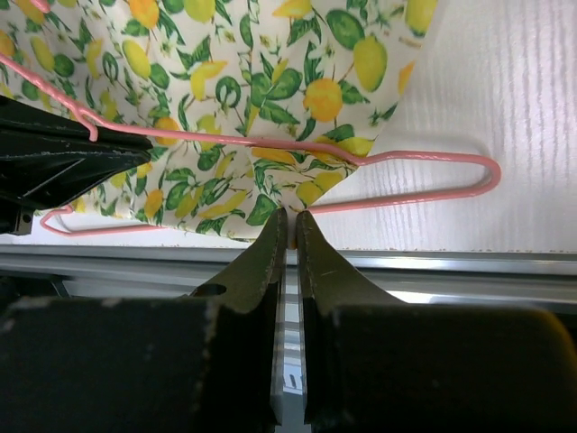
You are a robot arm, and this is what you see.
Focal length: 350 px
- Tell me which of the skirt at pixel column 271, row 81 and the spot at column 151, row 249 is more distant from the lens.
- the spot at column 151, row 249
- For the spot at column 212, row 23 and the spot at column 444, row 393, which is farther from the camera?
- the spot at column 212, row 23
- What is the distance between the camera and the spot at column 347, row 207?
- 0.229 m
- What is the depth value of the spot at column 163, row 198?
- 0.261 m
